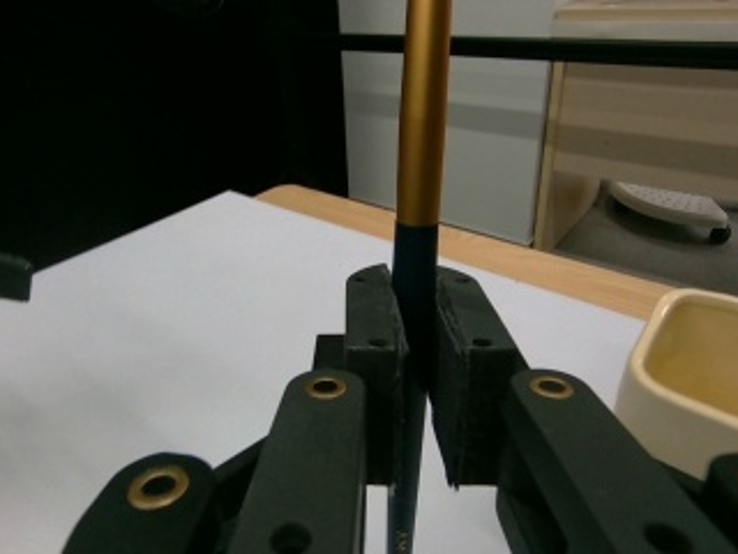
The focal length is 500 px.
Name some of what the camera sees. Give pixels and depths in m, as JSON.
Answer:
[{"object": "upright gold-and-dark pen", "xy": [420, 128], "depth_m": 0.086}]

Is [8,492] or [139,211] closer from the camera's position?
[8,492]

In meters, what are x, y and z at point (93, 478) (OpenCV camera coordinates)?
(-0.160, 0.117, 0.287)

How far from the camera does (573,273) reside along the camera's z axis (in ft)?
1.560

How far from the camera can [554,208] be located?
5.269ft

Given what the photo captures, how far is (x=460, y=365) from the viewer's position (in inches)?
3.10

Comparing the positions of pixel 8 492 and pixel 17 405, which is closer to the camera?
pixel 8 492

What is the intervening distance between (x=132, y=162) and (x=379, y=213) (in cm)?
93.3

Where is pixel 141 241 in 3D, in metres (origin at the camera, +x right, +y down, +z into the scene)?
(-0.252, -0.040, 0.552)

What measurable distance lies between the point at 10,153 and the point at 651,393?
125.8 centimetres

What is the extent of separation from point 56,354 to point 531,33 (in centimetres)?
134.0

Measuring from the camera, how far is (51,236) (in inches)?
46.09

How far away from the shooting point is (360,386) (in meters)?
0.070

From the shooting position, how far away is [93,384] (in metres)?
0.356

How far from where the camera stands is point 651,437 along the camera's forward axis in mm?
184

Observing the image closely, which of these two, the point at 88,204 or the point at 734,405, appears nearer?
the point at 734,405

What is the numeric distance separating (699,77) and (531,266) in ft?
3.266

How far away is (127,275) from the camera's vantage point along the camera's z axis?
48.7 cm
